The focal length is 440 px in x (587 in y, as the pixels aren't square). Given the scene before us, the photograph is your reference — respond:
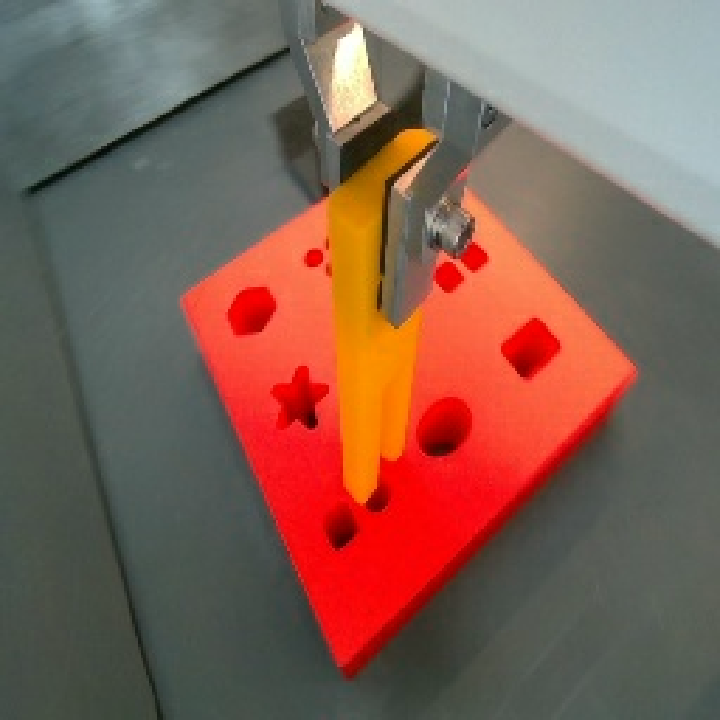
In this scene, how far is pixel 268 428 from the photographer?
0.284 m

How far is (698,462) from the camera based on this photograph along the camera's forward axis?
11.95 inches

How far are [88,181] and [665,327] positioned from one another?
0.575m

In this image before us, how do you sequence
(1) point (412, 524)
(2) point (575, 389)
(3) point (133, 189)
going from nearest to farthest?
(1) point (412, 524)
(2) point (575, 389)
(3) point (133, 189)

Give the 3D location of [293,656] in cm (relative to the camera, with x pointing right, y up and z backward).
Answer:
(-3.6, -13.7, -27.2)

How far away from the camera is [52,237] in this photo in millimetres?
449

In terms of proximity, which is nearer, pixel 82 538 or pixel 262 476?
pixel 262 476

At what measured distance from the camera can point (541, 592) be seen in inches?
10.91

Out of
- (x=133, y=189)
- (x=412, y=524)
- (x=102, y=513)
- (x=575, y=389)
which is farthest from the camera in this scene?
(x=133, y=189)

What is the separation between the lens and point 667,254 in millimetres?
383

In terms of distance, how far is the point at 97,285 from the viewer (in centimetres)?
41.6

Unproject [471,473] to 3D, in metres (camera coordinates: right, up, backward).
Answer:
(0.071, -0.049, -0.261)

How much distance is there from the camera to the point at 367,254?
0.420 feet

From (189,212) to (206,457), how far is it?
8.36 inches

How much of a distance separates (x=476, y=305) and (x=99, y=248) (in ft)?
1.204

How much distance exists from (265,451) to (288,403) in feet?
0.121

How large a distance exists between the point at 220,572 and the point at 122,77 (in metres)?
0.438

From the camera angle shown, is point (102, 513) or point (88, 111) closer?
point (102, 513)

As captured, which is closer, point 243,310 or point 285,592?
point 285,592

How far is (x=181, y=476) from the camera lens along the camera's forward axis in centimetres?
32.8

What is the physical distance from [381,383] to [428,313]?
0.141 meters

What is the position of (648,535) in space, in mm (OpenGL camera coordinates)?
(195, -85, -286)

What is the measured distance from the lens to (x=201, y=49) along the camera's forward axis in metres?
0.522
